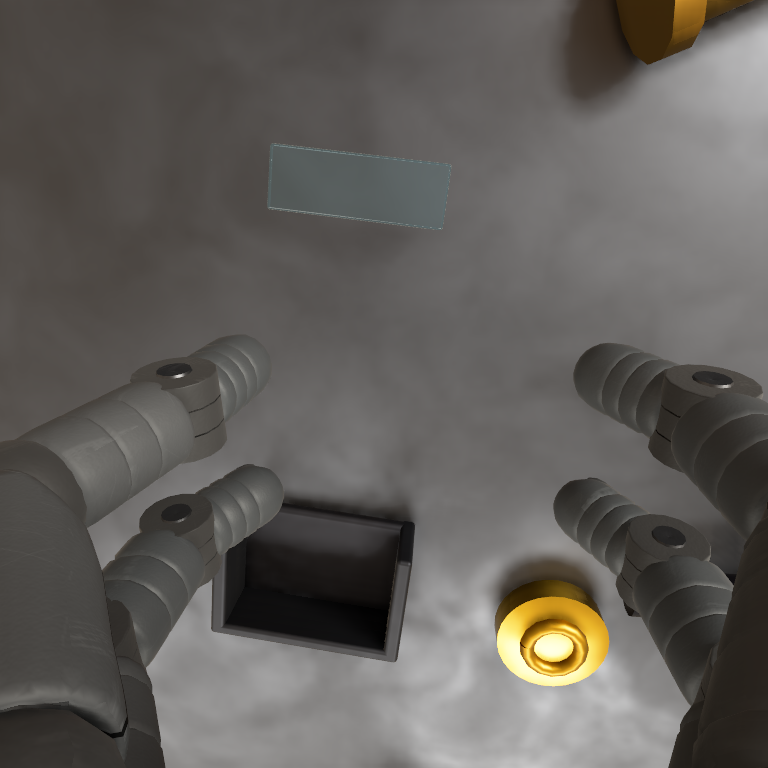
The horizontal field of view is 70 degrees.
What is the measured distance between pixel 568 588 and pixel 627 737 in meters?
0.106

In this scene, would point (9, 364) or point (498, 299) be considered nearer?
point (498, 299)

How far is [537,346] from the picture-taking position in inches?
9.39

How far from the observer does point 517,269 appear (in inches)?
9.05

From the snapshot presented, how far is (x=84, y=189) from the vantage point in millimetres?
238

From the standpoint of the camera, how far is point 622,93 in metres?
0.207

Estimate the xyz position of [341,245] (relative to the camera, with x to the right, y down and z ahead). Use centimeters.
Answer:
(-1.8, -6.0, 23.4)

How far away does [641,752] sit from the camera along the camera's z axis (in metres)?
0.299

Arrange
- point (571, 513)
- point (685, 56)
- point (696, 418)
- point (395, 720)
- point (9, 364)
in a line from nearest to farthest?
point (696, 418), point (571, 513), point (685, 56), point (9, 364), point (395, 720)

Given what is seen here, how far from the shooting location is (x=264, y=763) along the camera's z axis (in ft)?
1.078

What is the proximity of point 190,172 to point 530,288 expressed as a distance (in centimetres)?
15.3

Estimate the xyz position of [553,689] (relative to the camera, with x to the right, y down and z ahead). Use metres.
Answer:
(0.091, 0.164, 0.292)

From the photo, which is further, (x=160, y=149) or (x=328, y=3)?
(x=160, y=149)

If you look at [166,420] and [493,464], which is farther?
[493,464]

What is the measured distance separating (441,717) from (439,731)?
0.41 inches

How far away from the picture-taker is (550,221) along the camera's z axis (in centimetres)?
22.3

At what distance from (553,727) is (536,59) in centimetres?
32.8

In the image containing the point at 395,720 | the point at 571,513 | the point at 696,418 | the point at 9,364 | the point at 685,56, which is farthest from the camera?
the point at 395,720

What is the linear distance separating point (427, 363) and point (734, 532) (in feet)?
0.543

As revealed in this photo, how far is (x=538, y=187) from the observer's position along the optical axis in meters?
0.220

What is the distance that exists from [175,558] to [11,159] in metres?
0.218

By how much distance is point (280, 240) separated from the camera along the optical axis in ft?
0.774

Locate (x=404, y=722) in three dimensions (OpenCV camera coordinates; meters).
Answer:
(0.012, 0.192, 0.309)
